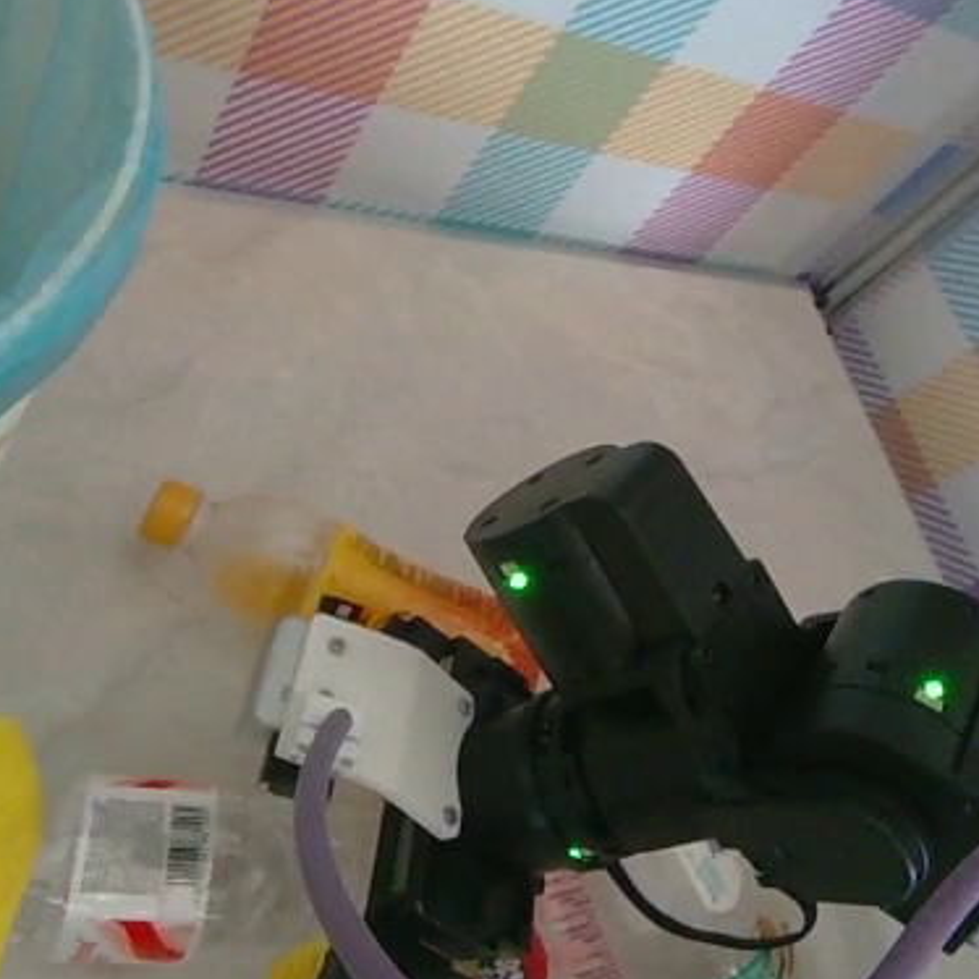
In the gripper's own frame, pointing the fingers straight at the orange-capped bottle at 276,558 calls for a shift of 4.2 inches to the left and 8.2 inches down.
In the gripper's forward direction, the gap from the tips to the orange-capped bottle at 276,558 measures 12.7 inches.
